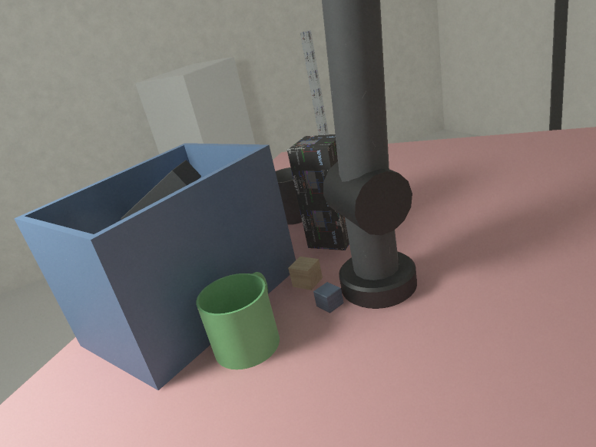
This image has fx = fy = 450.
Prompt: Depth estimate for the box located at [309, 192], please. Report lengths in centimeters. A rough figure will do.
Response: 77 centimetres

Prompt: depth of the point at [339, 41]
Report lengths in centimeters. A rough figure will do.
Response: 51 centimetres

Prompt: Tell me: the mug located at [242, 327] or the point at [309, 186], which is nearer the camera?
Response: the mug located at [242, 327]

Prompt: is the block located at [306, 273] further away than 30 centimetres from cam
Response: yes

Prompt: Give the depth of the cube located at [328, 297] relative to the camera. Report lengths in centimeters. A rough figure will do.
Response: 64 centimetres

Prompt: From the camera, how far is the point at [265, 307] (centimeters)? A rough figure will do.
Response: 57 centimetres

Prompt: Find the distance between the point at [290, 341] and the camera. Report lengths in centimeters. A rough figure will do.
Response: 61 centimetres

